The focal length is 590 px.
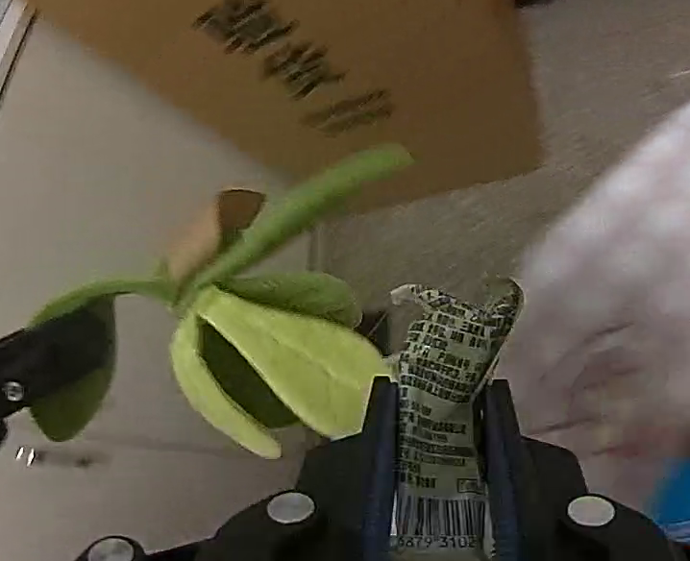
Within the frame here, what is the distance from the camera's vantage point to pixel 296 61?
76.2 cm

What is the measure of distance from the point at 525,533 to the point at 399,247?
1.068 meters

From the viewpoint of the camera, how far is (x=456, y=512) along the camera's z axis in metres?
0.106

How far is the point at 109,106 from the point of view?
2.550 feet

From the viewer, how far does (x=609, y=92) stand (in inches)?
37.78

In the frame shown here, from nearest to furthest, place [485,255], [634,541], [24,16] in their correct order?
1. [634,541]
2. [24,16]
3. [485,255]

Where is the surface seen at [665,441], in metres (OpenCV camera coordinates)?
(0.115, 0.061, 0.189)

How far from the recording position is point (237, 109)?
34.42 inches

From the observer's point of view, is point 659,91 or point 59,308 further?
point 659,91

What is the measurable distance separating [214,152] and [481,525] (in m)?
0.931

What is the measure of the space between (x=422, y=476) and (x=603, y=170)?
0.953 meters

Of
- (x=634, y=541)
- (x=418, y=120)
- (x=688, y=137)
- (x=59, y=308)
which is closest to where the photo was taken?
(x=634, y=541)

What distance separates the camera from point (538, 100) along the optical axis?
103.8 centimetres

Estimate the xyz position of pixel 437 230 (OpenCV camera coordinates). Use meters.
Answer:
(0.172, -0.094, 1.092)

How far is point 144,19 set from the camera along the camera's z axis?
0.669 meters

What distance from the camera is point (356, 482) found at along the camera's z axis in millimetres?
93

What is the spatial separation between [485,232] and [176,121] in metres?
0.564

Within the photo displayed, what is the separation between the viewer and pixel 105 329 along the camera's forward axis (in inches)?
6.20

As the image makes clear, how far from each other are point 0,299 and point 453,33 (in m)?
0.645

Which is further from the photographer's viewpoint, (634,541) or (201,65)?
(201,65)

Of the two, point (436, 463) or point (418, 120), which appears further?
point (418, 120)

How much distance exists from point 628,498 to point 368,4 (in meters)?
0.628

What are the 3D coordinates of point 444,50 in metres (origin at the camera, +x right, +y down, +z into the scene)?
(0.126, -0.305, 0.737)
